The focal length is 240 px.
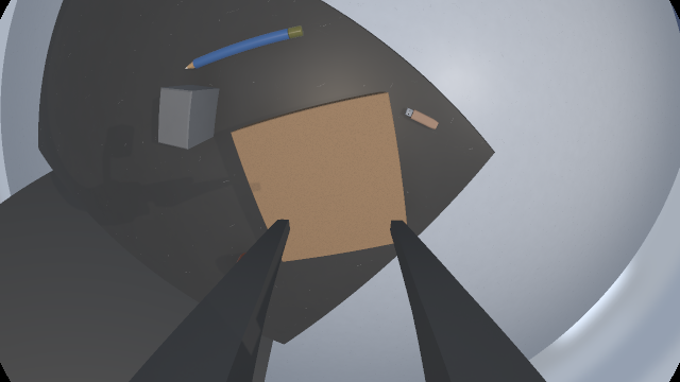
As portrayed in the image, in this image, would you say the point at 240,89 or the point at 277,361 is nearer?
the point at 240,89

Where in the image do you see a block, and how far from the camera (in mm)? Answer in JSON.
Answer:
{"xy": [187, 115], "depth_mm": 191}

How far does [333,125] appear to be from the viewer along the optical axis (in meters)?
0.22

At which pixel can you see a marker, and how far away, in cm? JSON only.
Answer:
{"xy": [247, 46], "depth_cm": 20.7}

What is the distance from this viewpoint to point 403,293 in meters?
1.29

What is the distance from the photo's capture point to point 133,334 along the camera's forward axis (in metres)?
0.31

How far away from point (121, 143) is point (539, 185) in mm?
1617

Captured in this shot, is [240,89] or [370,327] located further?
[370,327]

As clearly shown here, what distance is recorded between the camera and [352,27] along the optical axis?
0.688 ft

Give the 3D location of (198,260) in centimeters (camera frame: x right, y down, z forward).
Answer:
(-24.7, 12.1, 34.9)

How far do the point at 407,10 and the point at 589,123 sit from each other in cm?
127.1

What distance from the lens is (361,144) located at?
22.5 cm

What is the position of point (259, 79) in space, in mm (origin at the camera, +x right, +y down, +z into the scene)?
(-89, -125, 234)

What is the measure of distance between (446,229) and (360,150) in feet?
3.39

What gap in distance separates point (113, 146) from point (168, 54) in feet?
0.63

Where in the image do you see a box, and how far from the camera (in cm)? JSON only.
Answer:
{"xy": [326, 174], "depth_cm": 23.9}

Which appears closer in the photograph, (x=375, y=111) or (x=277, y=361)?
(x=375, y=111)

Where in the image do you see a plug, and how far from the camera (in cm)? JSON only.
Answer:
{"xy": [422, 118], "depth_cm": 24.4}

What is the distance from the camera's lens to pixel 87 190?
0.968ft

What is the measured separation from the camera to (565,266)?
1294mm

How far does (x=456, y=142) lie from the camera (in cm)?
26.2
